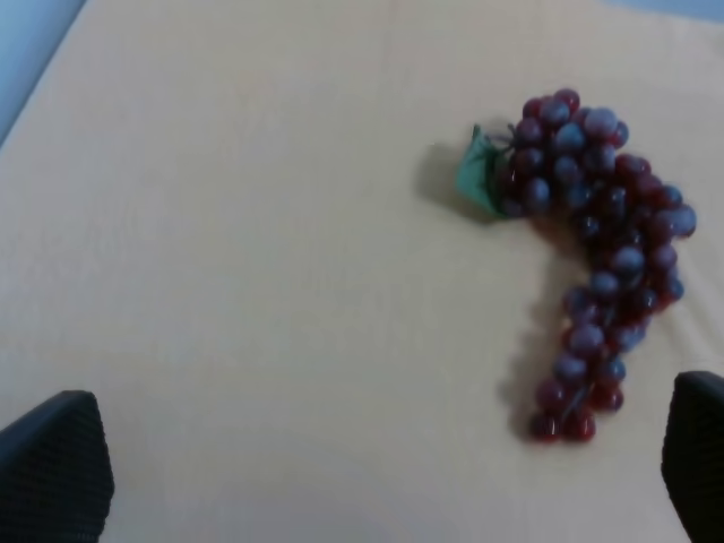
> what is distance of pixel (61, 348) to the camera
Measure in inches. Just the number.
14.9
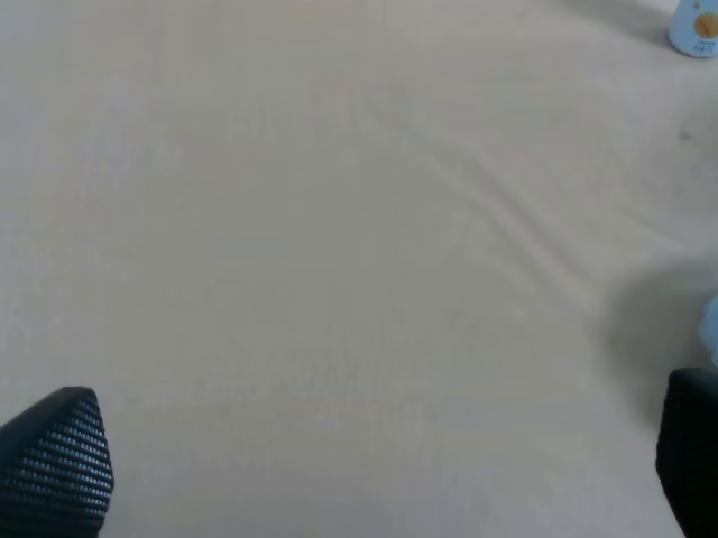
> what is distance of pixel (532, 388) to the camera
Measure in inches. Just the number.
15.5
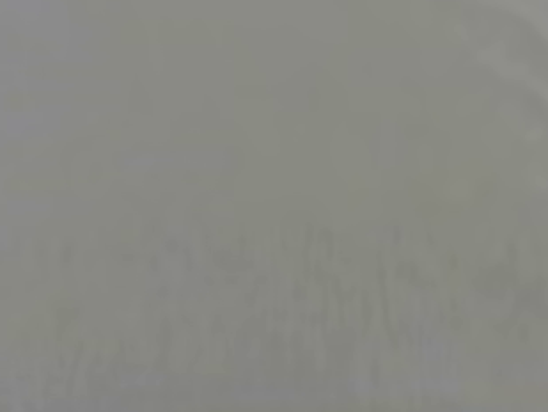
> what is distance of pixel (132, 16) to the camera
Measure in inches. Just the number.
19.1
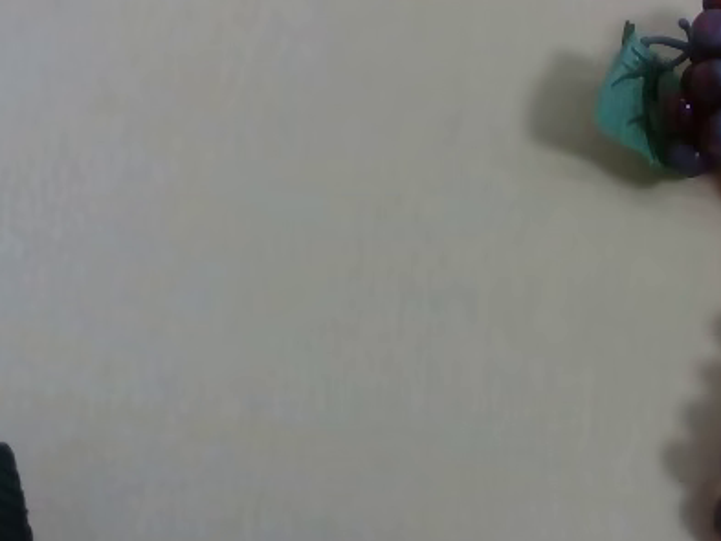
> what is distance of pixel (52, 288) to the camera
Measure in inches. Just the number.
16.3
